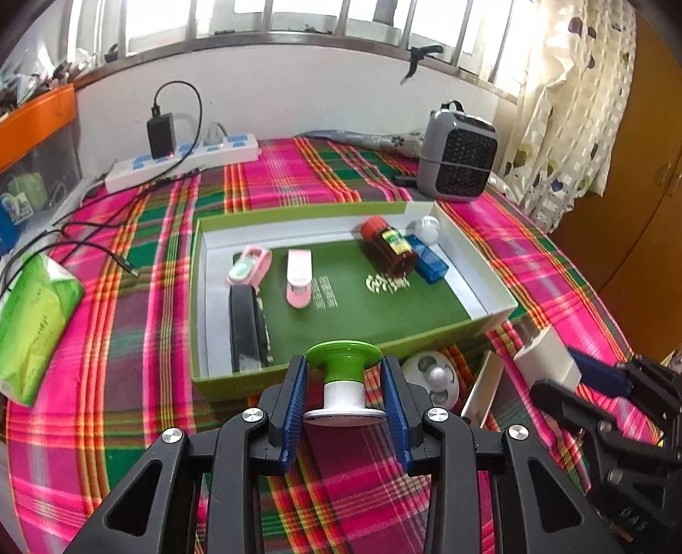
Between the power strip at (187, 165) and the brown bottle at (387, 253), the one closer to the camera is the brown bottle.
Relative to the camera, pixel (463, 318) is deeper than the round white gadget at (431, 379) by 6.5 cm.
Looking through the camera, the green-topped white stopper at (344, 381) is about 10.2 cm away.
